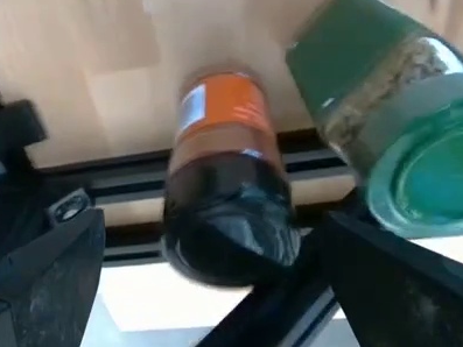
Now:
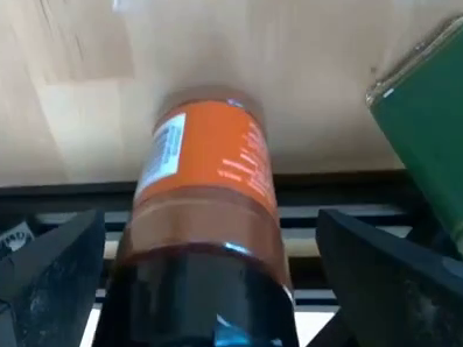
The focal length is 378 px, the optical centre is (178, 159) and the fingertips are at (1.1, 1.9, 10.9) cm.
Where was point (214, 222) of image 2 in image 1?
[230, 140]
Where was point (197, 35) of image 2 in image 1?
[205, 28]
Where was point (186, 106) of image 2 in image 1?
[204, 79]
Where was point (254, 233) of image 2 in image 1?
[258, 146]
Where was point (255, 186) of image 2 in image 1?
[259, 122]
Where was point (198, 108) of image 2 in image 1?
[214, 79]
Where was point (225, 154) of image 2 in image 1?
[236, 104]
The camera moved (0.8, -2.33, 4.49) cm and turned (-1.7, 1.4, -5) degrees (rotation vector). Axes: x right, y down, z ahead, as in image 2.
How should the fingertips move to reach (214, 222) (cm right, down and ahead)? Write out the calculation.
Match in image 1: (230, 140)
Lens distortion: small
Corrected for the turn = (230, 140) rotated by (1.7, -1.4, 5) degrees = (223, 133)
Disparity in y = 133 - 222 = -89 px
Pixels from centre = 133 - 159 = -26 px
Depth = (focal length * move down - pixels from centre * move ahead) / disparity = (378 * (-2.33) - (-26) * 4.49) / (-89) = (-880.74 - (-116.74)) / (-89) = -764 / (-89) = 8.6 cm
Right of the camera = (x - centre x) * depth / focal length = (214 - 178) * 8.6 / 378 = 0.8 cm
Down from the camera = (y - centre y) * depth / focal length = (222 - 159) * 8.6 / 378 = 1.4 cm
From the fingertips = (right, down, depth) - fingertips = (0.8, 1.4, 8.6) - (1.1, 1.9, 10.9) = (-0.3, -0.5, -2.3) cm
Between the fingers? maybe
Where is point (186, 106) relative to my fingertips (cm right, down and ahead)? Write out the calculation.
Match in image 1: (204, 79)
Lens distortion: small
Corrected for the turn = (204, 79) rotated by (1.7, -1.4, 5) degrees = (202, 70)
Disparity in y = 70 - 106 = -36 px
Pixels from centre = 70 - 159 = -89 px
Depth = (focal length * move down - pixels from centre * move ahead) / disparity = (378 * (-2.33) - (-89) * 4.49) / (-36) = (-880.74 - (-399.61)) / (-36) = -481.13 / (-36) = 13.4 cm
Right of the camera = (x - centre x) * depth / focal length = (186 - 178) * 13.4 / 378 = 0.3 cm
Down from the camera = (y - centre y) * depth / focal length = (106 - 159) * 13.4 / 378 = -1.9 cm
From the fingertips = (right, down, depth) - fingertips = (0.3, -1.9, 13.4) - (1.1, 1.9, 10.9) = (-0.8, -3.8, 2.5) cm
Between the fingers? no
